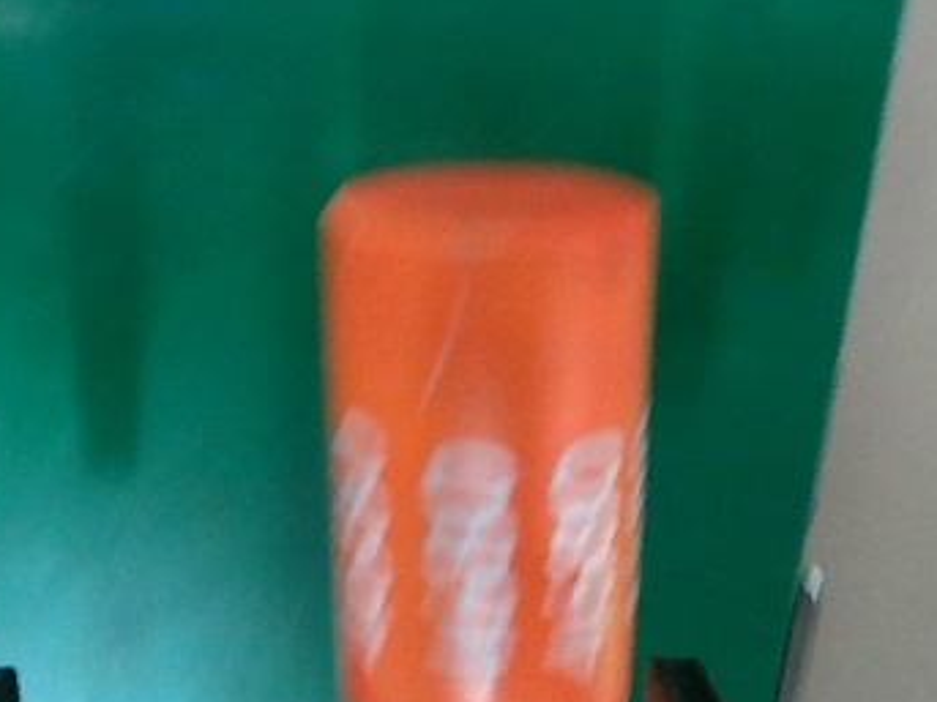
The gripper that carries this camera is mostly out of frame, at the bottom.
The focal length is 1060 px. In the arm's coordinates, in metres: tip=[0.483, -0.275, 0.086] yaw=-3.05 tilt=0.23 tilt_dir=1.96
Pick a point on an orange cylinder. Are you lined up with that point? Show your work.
Orange cylinder: pixel (484, 468)
Where the gripper would land: (340, 675)
Offset right in the picture ≈ 0.021 m
Offset up in the picture ≈ 0.042 m
Picture right, in the arm's axes = (cos(yaw), sin(yaw)) = (cos(-3.05), sin(-3.05)) = (-0.996, -0.091)
Picture up, in the arm's axes = (-sin(yaw), cos(yaw)) = (0.091, -0.996)
Move = offset right × picture right + offset up × picture up = 0.021 × (-0.996, -0.091) + 0.042 × (0.091, -0.996) = (-0.017, -0.044) m
Target = tip + move = (0.483, -0.275) + (-0.017, -0.044) = (0.466, -0.319) m
Length of the move = √((-0.017)² + (-0.044)²) = 0.047 m
Lined up (within 0.02 m)? 0.047 ≥ 0.02, so no
